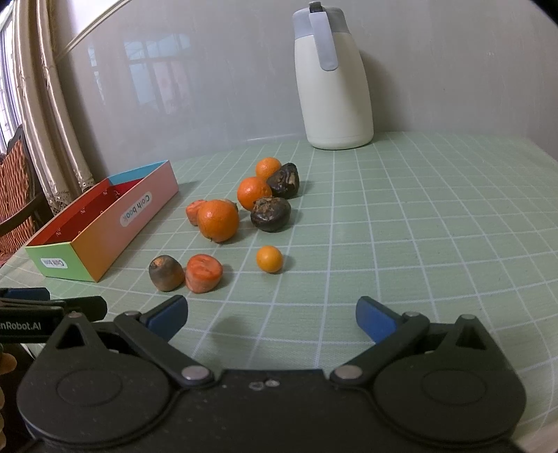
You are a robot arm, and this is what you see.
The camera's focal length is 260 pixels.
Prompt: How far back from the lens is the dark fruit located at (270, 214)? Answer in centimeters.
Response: 24.9

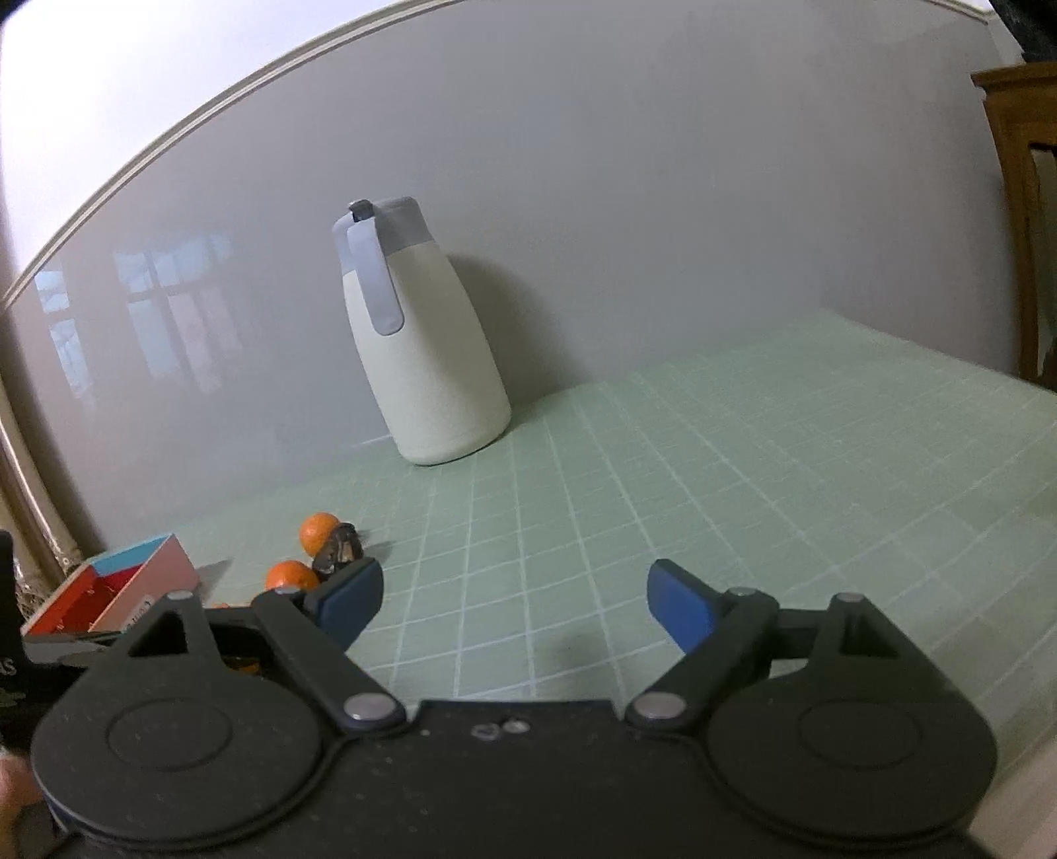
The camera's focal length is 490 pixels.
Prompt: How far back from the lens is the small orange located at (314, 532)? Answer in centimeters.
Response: 35.8

